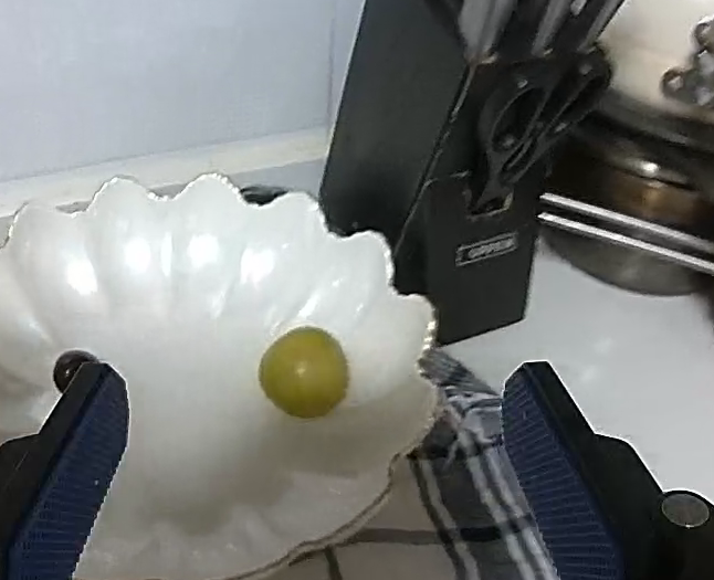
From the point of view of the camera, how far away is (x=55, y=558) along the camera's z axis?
0.08 m

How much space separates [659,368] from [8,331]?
413mm

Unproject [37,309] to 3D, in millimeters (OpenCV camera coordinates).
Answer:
(-197, 17, 391)

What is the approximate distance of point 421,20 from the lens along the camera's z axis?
1.030ft

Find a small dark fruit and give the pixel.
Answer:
(69,369)

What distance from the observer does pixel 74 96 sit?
0.42 m

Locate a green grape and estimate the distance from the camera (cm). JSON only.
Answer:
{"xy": [303, 372], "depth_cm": 34.6}

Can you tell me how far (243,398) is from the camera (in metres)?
0.38

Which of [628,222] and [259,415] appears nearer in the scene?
[259,415]

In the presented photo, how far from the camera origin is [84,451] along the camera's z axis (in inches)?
3.82

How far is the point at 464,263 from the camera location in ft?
1.30

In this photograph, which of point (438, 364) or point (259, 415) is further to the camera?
point (438, 364)

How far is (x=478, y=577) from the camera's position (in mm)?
310

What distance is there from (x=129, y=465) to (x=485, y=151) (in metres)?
0.24

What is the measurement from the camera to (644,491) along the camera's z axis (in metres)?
0.09

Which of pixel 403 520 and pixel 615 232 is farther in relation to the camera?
pixel 615 232

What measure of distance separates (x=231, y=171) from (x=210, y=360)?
0.521 ft

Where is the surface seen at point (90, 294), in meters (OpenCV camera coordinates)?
(-0.169, 0.006, 0.412)

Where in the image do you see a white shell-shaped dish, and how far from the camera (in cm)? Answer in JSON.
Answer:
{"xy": [196, 488], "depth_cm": 33.0}

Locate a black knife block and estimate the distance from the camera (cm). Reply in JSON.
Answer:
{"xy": [450, 135], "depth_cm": 32.7}

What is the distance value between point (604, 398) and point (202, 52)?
1.145 ft
